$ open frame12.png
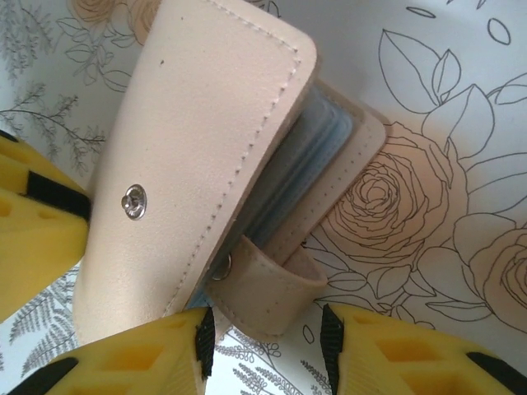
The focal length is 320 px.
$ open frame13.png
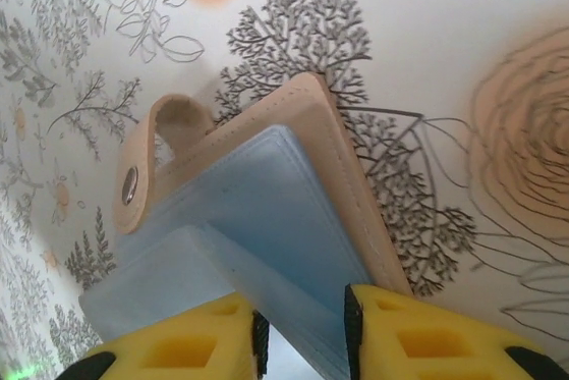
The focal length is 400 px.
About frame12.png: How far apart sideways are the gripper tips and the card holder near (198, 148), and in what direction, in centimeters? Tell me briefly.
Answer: 1.6cm to the left, more or less.
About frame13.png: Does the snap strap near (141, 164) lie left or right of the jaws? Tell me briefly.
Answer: Confirmed: left.
